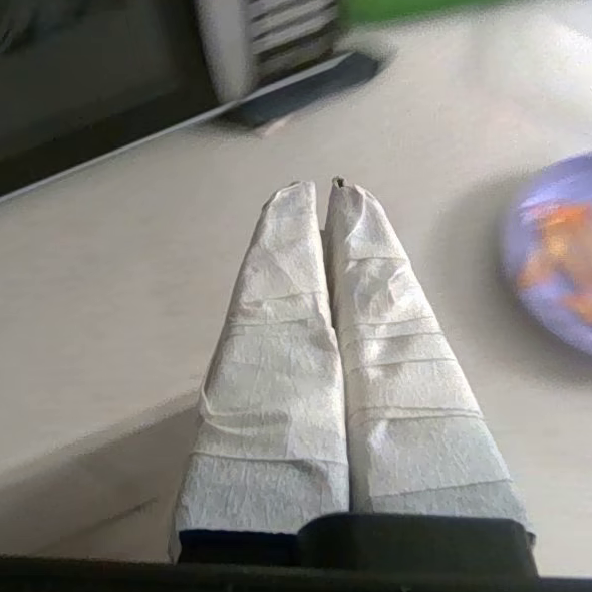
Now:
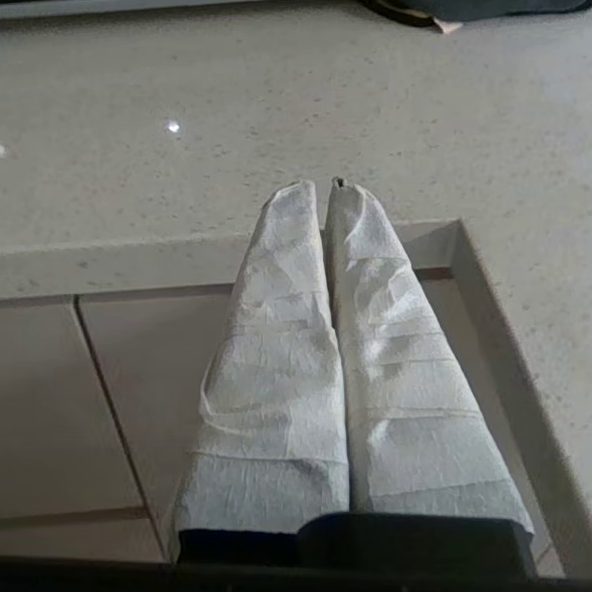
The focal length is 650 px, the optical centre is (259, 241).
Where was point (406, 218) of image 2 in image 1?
hidden
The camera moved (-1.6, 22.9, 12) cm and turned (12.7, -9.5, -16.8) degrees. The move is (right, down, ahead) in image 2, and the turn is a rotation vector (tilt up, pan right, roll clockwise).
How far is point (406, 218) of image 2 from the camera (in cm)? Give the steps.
Same point in image 1: hidden, so can't triangulate
Depth by eye ≈ 33.4 cm
